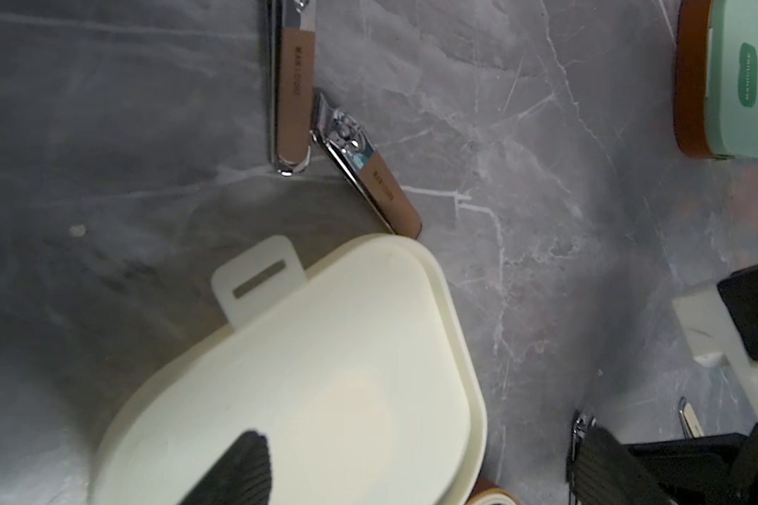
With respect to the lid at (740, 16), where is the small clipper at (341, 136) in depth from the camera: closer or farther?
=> closer
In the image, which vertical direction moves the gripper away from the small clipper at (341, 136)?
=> down
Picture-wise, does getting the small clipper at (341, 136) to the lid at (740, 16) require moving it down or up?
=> up
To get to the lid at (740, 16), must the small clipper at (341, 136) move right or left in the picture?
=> right
